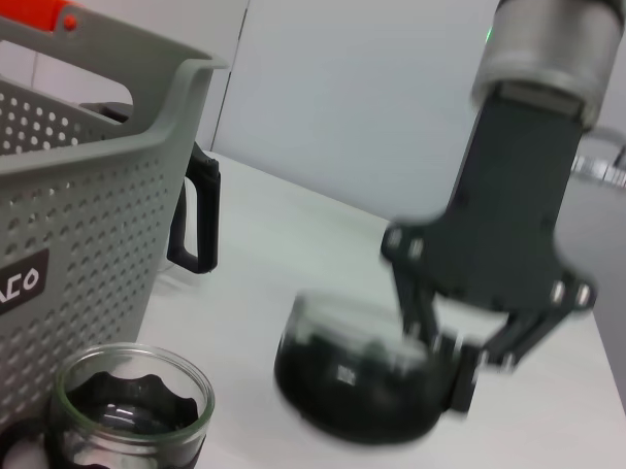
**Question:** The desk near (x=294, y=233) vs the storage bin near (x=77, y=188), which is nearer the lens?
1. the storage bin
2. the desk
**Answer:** 1. the storage bin

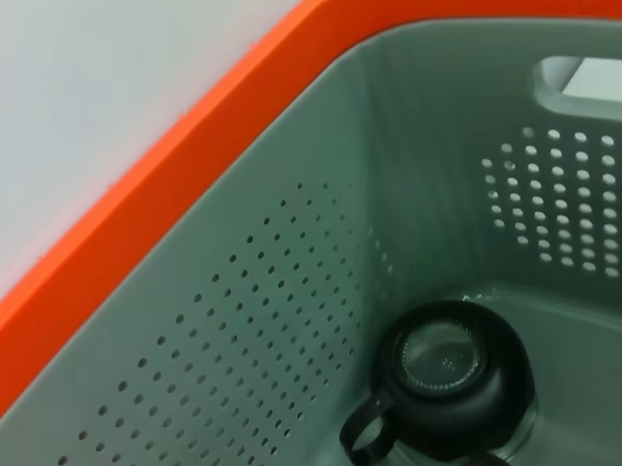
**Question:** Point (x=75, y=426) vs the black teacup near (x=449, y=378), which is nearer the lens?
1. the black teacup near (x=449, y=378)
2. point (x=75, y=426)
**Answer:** 2. point (x=75, y=426)

